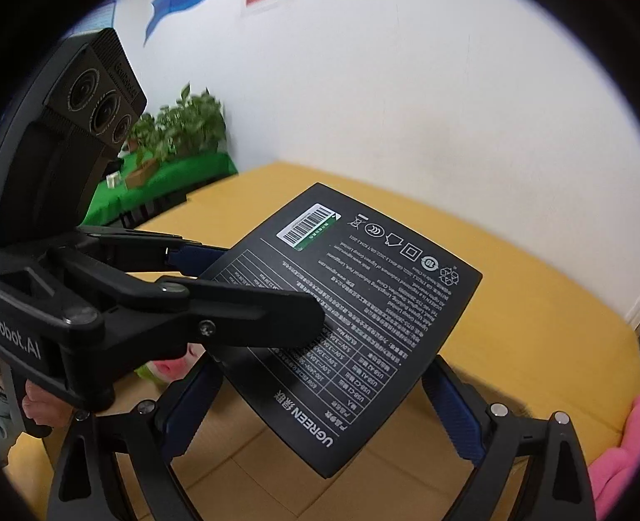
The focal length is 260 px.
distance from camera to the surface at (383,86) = 22 in
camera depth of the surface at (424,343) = 3 in
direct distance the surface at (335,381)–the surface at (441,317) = 2 in
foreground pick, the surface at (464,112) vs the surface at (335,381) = the surface at (335,381)
